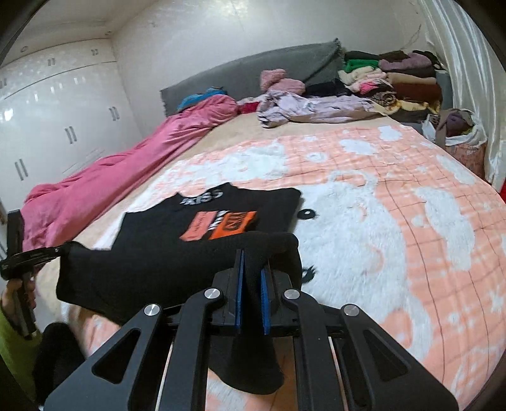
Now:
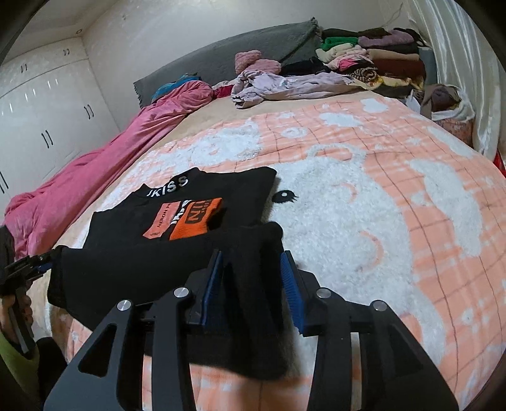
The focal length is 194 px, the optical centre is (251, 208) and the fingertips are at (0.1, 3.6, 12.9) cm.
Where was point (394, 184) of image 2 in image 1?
[398, 208]
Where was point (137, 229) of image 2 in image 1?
[173, 231]
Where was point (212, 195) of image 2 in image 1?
[246, 208]
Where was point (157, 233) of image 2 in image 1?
[194, 236]
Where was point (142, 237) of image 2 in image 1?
[179, 239]
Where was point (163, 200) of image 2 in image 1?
[199, 209]
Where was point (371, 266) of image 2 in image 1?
[373, 271]
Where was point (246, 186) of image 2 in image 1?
[275, 203]
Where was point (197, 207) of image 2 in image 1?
[233, 217]
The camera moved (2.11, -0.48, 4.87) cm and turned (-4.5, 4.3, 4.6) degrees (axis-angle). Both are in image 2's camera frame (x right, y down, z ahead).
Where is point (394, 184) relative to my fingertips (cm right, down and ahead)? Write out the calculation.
Same point in image 1: (398, 208)
Lens distortion: too large to triangulate
Estimated depth ~ 19.4 cm
Right of the camera ~ 17.9 cm
Down from the camera ~ -3.0 cm
From the fingertips = (right, down, depth) - fingertips = (17.9, -3.0, 19.4) - (0.1, 3.6, 12.9) = (17.8, -6.6, 6.5) cm
Between the fingers? no
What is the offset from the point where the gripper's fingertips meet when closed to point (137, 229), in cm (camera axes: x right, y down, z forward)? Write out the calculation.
Same point in image 1: (173, 231)
Lens distortion: too large to triangulate
Estimated depth ~ 26.4 cm
Right of the camera ~ -17.8 cm
Down from the camera ~ 3.3 cm
From the fingertips = (right, down, depth) - fingertips = (-17.8, 3.3, 26.4) - (0.1, 3.6, 12.9) = (-17.9, -0.3, 13.5) cm
Between the fingers? no
